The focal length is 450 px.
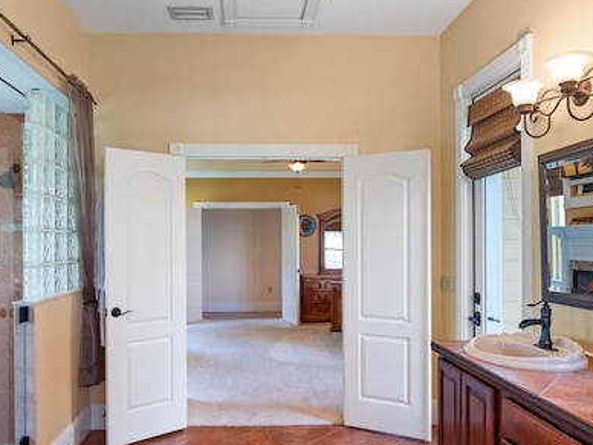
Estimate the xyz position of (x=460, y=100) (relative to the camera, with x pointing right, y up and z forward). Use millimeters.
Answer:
(1201, 899, 3482)

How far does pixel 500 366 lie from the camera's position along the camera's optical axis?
191 cm

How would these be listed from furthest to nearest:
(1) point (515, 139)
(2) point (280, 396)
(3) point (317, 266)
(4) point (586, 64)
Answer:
(3) point (317, 266), (2) point (280, 396), (1) point (515, 139), (4) point (586, 64)

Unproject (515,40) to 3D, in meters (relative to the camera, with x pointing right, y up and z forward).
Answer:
(1.27, 1.06, 2.79)

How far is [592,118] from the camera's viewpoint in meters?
2.19

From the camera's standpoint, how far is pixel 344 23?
3526 millimetres

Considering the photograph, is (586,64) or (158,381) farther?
(158,381)

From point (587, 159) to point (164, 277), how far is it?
106 inches

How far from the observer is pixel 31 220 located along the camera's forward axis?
8.93ft

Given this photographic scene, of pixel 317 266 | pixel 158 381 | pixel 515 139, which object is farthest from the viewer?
pixel 317 266

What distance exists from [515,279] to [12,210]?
136 inches

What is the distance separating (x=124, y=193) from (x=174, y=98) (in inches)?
36.9

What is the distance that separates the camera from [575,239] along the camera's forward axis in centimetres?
227

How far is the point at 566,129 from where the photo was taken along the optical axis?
237 centimetres

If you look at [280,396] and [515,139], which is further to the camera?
[280,396]

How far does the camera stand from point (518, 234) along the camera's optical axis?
3.24 m

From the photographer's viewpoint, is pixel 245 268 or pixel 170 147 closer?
pixel 170 147

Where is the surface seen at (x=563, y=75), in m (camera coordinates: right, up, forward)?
(1.16, 0.64, 2.11)

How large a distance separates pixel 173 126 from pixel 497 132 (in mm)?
2338

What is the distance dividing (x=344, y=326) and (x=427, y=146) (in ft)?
5.31

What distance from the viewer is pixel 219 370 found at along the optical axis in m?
5.12

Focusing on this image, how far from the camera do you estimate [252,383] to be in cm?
466

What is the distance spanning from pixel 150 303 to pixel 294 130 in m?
1.76
